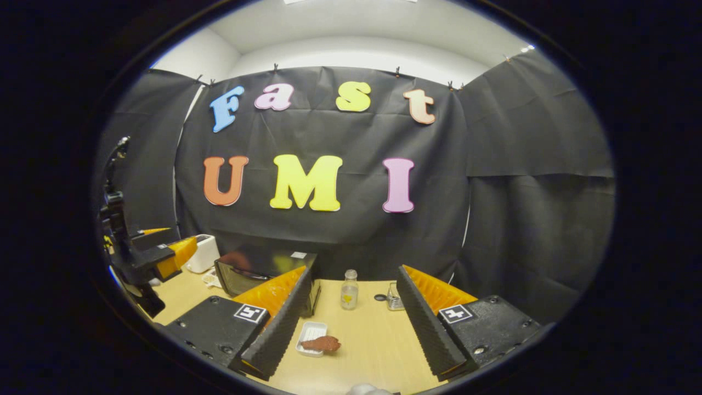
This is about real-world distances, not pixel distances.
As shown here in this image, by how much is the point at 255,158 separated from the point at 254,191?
192mm

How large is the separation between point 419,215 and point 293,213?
631 millimetres

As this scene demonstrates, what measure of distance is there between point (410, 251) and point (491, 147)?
0.750 meters

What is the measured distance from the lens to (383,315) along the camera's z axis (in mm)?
491

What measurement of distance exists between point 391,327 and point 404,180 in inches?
28.58

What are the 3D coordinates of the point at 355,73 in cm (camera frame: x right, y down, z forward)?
(2.6, -90.3, 80.3)

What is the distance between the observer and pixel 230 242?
31.68 inches

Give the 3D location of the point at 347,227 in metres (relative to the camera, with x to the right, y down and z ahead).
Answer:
(-0.019, 0.140, 0.836)

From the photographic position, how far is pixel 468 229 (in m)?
0.802

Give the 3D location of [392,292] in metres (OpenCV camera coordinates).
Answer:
(0.150, 0.373, 0.553)

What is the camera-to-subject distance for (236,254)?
20.83 inches

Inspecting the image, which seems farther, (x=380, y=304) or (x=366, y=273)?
(x=366, y=273)

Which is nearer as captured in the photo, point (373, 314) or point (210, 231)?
point (373, 314)

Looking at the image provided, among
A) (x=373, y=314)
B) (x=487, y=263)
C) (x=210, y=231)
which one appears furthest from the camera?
(x=210, y=231)

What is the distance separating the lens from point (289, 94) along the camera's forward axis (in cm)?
77.8

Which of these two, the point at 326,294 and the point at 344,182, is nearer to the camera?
the point at 326,294

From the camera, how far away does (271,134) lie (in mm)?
791

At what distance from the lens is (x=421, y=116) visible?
82.0 cm

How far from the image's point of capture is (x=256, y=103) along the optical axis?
747 millimetres

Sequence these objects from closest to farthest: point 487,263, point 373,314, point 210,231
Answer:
1. point 373,314
2. point 487,263
3. point 210,231

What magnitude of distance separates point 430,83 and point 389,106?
43.8 cm

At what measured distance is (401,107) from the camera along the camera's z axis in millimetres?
828

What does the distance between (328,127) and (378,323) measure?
38.98 inches
